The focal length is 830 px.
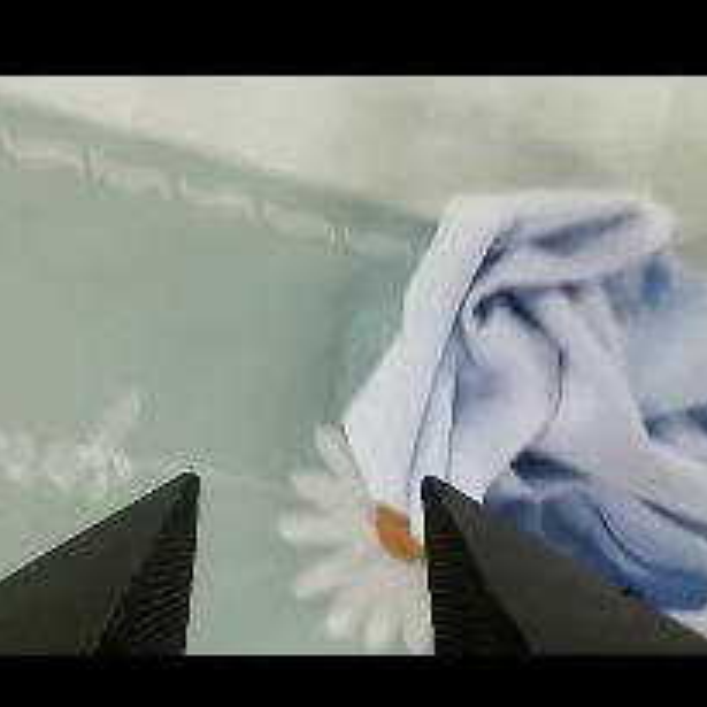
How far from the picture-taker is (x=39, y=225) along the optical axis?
12.33 inches

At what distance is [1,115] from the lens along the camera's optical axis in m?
0.31

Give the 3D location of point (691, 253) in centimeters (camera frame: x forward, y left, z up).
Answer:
(40.1, -16.0, 4.7)

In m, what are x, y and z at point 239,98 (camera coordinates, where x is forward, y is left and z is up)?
(0.341, 0.047, 0.104)

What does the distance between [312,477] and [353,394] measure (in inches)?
1.52

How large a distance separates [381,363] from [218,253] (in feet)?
0.27

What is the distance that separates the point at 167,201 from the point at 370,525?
15.7cm

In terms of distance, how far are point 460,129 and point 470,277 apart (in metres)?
0.07

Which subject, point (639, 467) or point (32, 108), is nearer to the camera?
point (32, 108)

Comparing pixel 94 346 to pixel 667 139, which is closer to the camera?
pixel 94 346

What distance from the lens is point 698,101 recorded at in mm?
406

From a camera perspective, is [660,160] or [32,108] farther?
[660,160]

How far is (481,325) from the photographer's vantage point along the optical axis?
367mm

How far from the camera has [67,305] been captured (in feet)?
1.03

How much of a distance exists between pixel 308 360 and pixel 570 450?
5.08 inches

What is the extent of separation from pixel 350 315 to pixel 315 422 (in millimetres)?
47

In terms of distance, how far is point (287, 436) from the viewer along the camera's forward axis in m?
0.34

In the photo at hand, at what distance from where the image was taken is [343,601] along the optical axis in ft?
1.12

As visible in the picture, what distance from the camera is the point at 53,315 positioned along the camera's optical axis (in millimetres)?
313

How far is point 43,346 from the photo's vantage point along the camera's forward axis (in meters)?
0.31

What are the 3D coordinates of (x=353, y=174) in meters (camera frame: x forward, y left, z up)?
(0.353, 0.000, 0.076)
